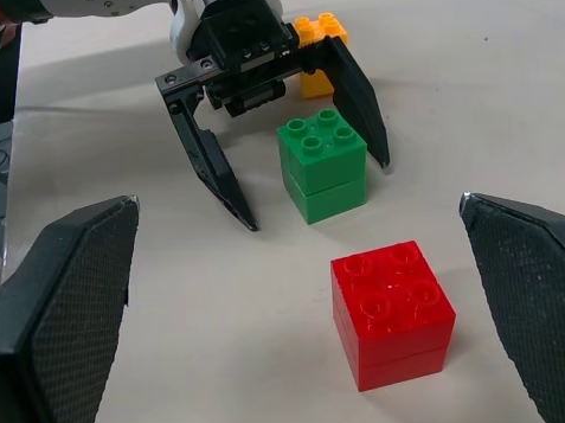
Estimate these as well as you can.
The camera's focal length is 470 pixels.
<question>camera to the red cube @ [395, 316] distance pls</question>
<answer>13.3 centimetres</answer>
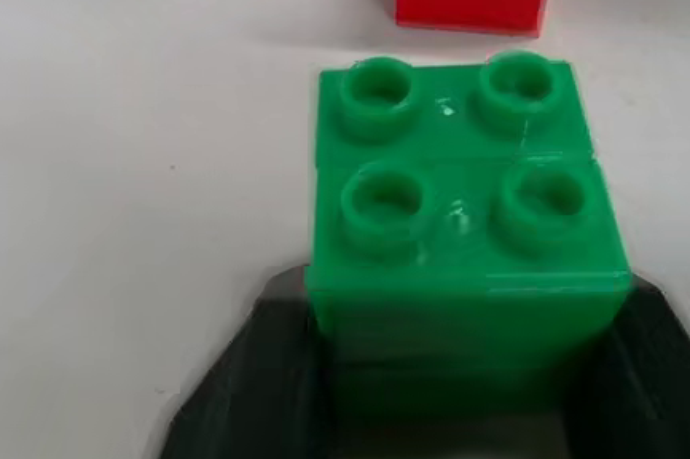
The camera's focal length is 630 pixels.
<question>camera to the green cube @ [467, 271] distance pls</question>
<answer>6.8 centimetres</answer>
